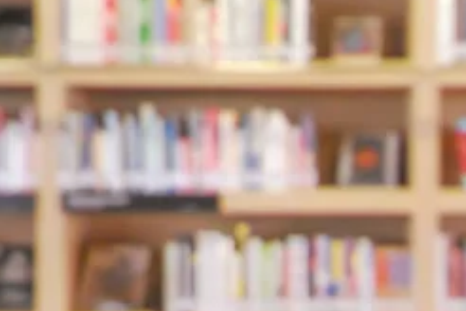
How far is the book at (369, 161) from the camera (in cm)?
347.9
